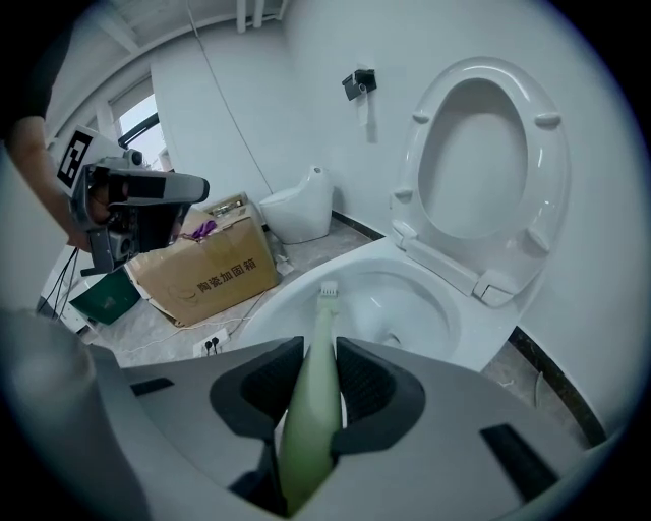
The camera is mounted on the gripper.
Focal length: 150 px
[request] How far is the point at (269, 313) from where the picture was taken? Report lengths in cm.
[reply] approximately 29 centimeters
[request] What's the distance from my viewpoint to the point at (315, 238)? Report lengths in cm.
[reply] approximately 142 centimeters
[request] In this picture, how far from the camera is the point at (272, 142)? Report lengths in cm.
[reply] approximately 140 centimeters
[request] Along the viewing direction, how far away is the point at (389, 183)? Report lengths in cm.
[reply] approximately 82 centimeters
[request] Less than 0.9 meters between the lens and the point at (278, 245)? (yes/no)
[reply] no
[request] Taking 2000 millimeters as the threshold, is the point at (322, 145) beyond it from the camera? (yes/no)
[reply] no
